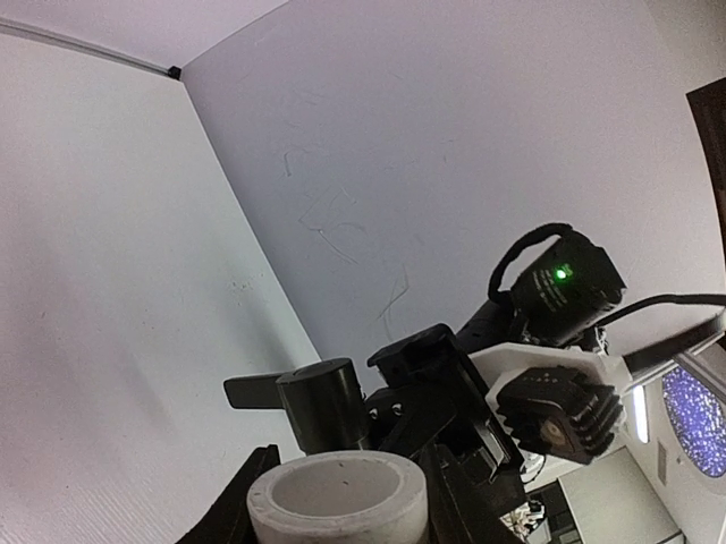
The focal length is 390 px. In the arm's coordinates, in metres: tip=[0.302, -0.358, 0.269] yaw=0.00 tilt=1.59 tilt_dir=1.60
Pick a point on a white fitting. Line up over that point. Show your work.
White fitting: pixel (344, 498)
Where the gripper would land: (10, 518)
Offset right in the picture: about -0.003 m
Offset up in the picture: about -0.013 m, after correcting for the viewing angle (in raw pixels, the point is above the landing spot)
Picture right, in the arm's axes = (cos(yaw), sin(yaw)) = (cos(0.00), sin(0.00)) = (1.000, 0.000)
Picture up, in the arm's axes = (-sin(yaw), cos(yaw)) = (0.000, 1.000)
Move = offset right * picture right + offset up * picture up = -0.003 * (1.000, 0.000) + (-0.013) * (0.000, 1.000) = (-0.003, -0.013) m
Goal = tip + move = (0.302, -0.358) + (-0.003, -0.013) = (0.299, -0.371) m
Length of the move = sqrt((-0.003)^2 + (-0.013)^2) = 0.013 m
Already lined up (within 0.02 m)? 0.013 < 0.02, so yes
